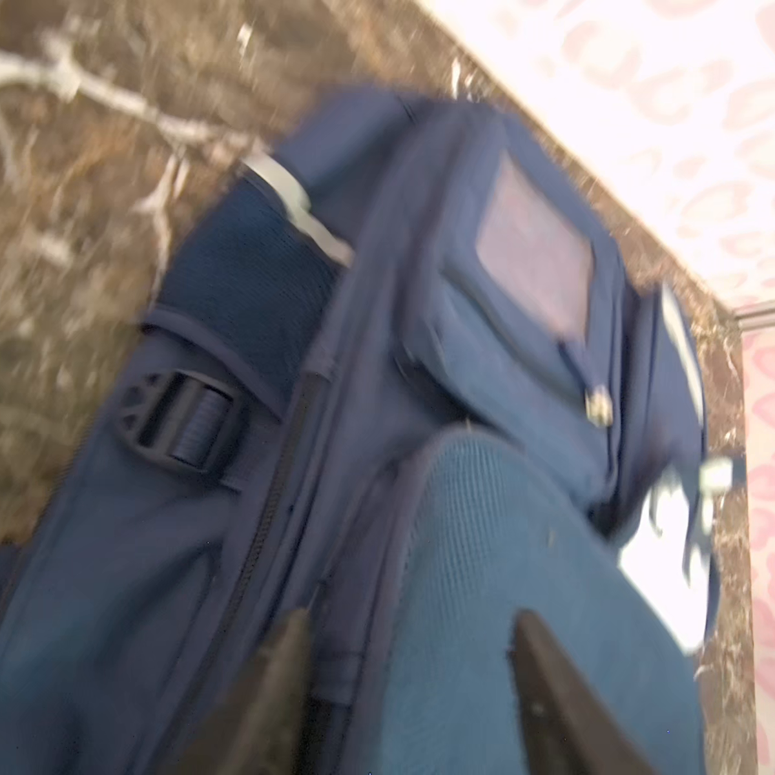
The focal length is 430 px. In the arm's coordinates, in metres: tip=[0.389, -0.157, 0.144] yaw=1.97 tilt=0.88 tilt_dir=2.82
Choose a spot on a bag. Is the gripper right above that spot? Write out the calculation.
Bag: pixel (396, 434)
Going straight down, the gripper lands at: (310, 590)
Error right in the picture ≈ 0.034 m
Error up in the picture ≈ 0.044 m
Picture right, in the arm's axes = (cos(yaw), sin(yaw)) = (cos(1.97), sin(1.97)) = (-0.389, 0.921)
Picture up, in the arm's axes = (-sin(yaw), cos(yaw)) = (-0.921, -0.389)
Move = error right · picture right + error up · picture up = 0.034 · (-0.389, 0.921) + 0.044 · (-0.921, -0.389) = (-0.054, 0.014) m
Target = tip + move = (0.389, -0.157) + (-0.054, 0.014) = (0.335, -0.143) m
Distance to move = √((-0.054)² + 0.014²) = 0.056 m
Lined up (within 0.02 m)? 0.056 ≥ 0.02, so no
